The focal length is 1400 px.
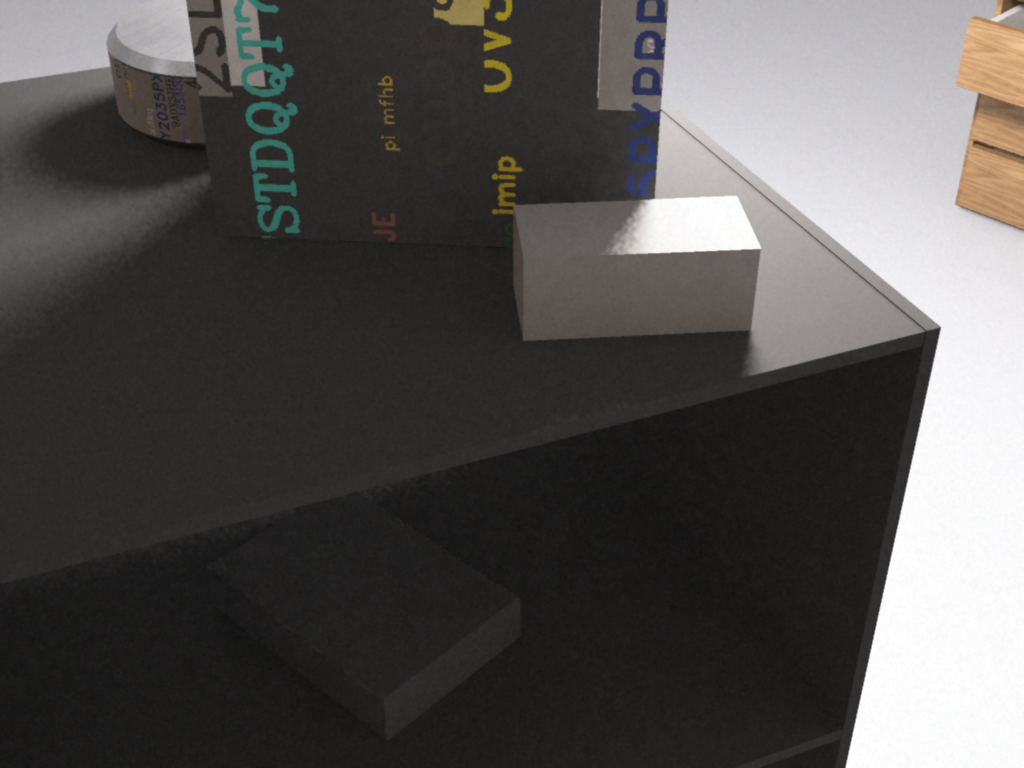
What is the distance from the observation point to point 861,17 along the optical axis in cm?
211.8

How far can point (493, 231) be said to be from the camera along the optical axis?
0.458m

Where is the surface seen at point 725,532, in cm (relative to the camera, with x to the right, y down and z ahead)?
(8.9, 6.2, 58.2)

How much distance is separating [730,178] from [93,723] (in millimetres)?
313

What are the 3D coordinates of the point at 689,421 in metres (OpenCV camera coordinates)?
(0.075, 0.016, 0.591)

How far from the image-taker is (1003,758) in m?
0.972

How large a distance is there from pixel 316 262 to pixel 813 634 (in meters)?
0.236

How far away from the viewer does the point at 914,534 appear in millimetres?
1162

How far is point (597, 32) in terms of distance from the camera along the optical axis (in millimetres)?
416

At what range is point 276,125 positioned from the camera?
442 millimetres

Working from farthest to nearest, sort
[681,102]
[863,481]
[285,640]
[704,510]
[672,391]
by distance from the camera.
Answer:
1. [681,102]
2. [704,510]
3. [285,640]
4. [863,481]
5. [672,391]

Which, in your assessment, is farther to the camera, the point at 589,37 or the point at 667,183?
the point at 667,183

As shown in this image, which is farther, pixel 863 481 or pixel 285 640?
pixel 285 640

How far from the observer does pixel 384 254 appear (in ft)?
1.505

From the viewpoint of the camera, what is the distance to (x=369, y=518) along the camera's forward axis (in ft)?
1.934

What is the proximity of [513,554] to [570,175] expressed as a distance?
214 mm

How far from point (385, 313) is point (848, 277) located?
0.149m

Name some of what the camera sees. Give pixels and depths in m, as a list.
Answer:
- block [634,268]: 0.406 m
